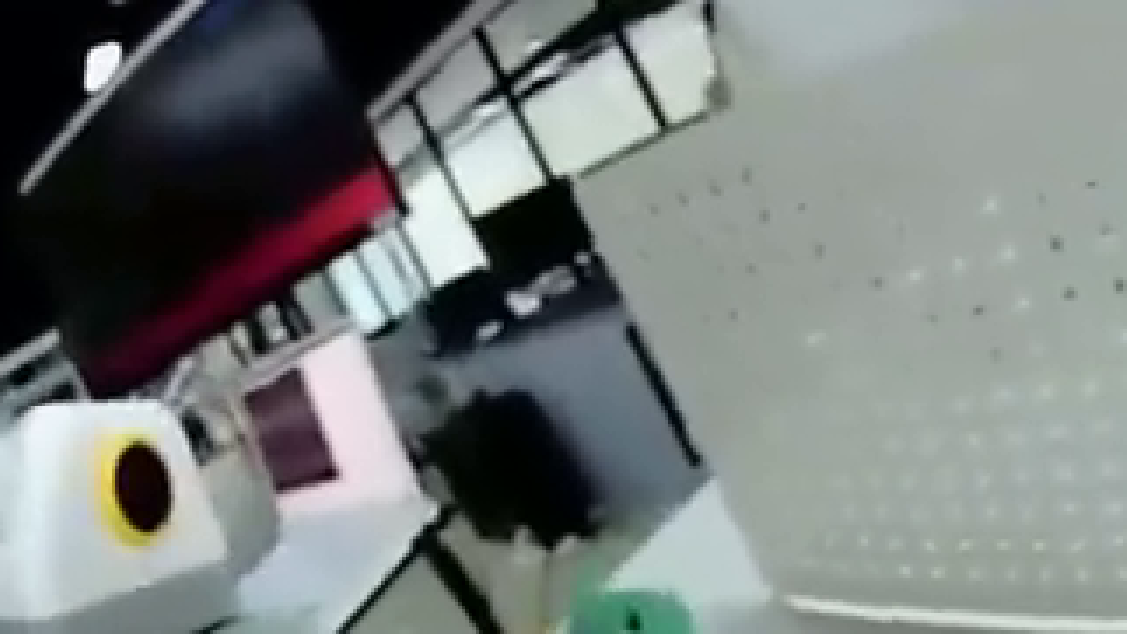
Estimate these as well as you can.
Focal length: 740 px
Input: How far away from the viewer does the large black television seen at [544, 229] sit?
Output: 126.7in
